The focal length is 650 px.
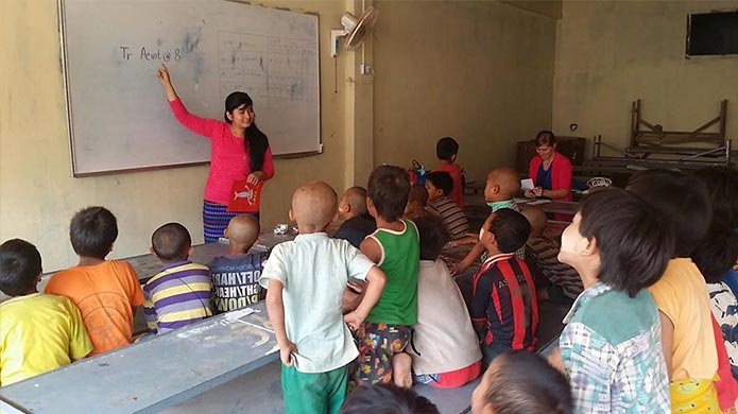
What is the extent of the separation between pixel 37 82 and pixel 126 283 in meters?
1.74

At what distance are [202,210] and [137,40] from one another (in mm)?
1192

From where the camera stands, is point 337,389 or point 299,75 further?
point 299,75

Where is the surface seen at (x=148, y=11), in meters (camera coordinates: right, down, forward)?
(-1.33, -1.18, 3.91)

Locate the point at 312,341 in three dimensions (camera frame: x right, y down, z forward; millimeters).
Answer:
(-174, 415, 2004)

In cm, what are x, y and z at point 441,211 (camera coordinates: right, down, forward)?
(44, 3, 399)

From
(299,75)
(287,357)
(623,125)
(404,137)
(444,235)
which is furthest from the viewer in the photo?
(623,125)

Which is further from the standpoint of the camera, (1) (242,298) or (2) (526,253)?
(2) (526,253)

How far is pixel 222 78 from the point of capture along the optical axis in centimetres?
445

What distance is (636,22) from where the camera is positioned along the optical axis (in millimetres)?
9117

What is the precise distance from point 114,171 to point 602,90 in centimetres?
761

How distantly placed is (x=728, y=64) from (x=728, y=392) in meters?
8.28

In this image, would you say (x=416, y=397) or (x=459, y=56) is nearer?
(x=416, y=397)

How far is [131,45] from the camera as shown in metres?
3.84

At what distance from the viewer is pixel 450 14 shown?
705 centimetres

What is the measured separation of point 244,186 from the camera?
12.1ft

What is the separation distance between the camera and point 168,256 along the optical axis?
2.45 metres

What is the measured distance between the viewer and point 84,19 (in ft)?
11.8

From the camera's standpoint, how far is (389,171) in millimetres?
2365

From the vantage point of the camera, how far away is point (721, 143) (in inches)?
342

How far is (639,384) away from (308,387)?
1.05m

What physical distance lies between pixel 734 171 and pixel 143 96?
3.19 m

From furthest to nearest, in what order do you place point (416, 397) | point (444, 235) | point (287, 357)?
point (444, 235), point (287, 357), point (416, 397)
